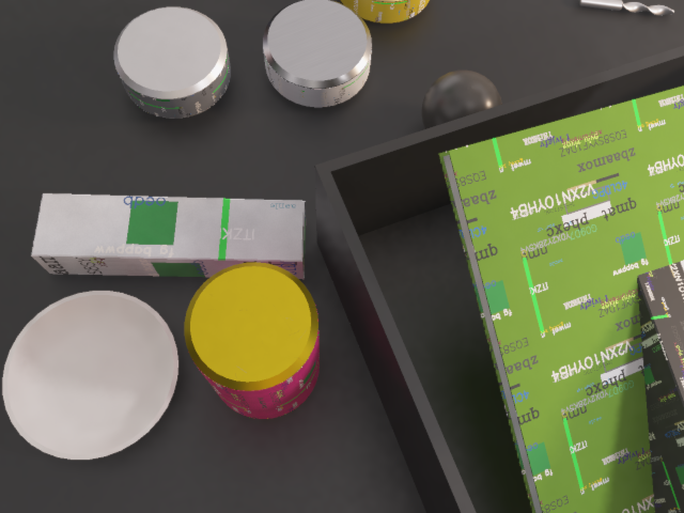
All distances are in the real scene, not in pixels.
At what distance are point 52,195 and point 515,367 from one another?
13.19 inches

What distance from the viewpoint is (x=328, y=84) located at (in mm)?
546

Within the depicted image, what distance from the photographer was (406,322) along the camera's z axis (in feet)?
1.674

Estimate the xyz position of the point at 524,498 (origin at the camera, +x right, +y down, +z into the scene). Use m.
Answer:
(0.120, 0.160, 0.468)

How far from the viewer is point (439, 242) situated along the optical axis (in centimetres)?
53.3

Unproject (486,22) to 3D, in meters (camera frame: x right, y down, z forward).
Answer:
(0.125, -0.201, 0.611)

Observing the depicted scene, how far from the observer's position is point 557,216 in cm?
36.4

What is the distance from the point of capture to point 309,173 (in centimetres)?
55.5

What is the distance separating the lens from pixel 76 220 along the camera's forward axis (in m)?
0.496

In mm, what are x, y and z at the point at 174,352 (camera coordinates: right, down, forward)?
(-111, 63, 480)

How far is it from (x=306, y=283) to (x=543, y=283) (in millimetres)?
205

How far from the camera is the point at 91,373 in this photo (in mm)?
492

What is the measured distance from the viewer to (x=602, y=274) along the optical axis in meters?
0.373

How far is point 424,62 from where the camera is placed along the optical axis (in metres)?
0.595
